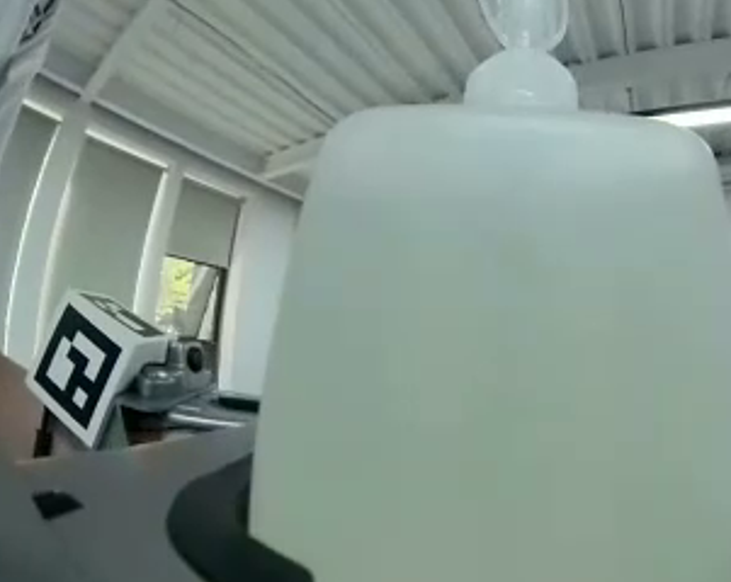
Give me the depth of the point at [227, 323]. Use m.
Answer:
3.764
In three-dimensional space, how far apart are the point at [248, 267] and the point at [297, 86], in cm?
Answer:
198.4
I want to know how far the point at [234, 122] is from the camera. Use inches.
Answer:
117.2
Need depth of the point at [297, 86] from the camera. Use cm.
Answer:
237.2
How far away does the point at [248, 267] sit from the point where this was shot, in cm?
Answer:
385.7
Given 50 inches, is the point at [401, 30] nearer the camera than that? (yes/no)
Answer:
No.
